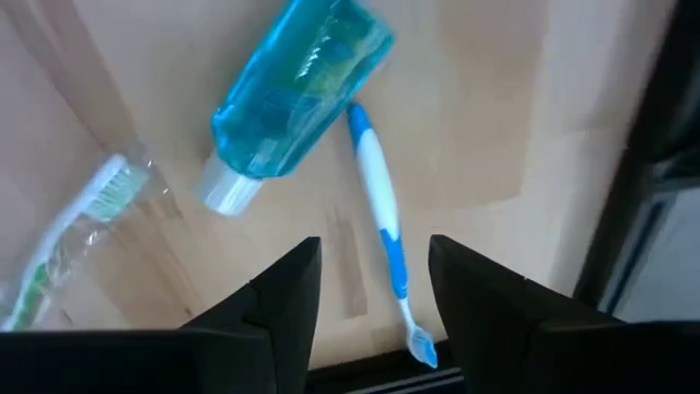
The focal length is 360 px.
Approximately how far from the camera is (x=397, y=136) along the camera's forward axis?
0.157 meters

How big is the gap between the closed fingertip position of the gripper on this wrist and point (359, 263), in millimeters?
89

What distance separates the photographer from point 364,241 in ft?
0.617

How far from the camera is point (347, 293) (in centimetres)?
20.9

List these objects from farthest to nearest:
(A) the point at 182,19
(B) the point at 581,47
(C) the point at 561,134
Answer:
(C) the point at 561,134 → (B) the point at 581,47 → (A) the point at 182,19

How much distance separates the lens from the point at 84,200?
13.7 centimetres

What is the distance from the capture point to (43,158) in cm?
13.8

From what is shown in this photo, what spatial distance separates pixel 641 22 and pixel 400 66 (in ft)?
0.336

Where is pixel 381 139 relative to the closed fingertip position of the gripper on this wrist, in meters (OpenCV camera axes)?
(0.004, -0.043, 0.047)

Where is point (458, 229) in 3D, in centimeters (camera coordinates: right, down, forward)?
(6.0, 1.8, 19.4)

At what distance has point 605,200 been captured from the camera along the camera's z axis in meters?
0.198

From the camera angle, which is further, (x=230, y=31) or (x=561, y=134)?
(x=561, y=134)

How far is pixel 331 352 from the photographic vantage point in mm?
239

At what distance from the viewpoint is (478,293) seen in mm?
80

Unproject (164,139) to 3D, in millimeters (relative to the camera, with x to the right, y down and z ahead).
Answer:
(-73, -22, 141)

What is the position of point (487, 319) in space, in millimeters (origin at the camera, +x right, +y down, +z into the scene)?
(30, 27, 77)

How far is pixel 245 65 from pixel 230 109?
1.9 cm

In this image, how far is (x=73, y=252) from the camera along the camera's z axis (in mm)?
156

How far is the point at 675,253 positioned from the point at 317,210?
240 mm

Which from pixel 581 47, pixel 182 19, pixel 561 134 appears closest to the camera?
pixel 182 19

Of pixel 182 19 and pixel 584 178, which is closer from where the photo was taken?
pixel 182 19

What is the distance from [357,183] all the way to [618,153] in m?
0.137

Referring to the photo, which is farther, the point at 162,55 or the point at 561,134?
the point at 561,134

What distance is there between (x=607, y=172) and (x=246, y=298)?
0.656 ft

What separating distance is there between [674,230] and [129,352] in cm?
28.9

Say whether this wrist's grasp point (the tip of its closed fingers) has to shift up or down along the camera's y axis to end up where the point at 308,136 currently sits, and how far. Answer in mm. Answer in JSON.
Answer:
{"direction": "up", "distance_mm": 40}

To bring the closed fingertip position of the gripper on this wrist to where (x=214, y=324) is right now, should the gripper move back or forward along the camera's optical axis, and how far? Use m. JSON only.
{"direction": "back", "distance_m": 0.050}
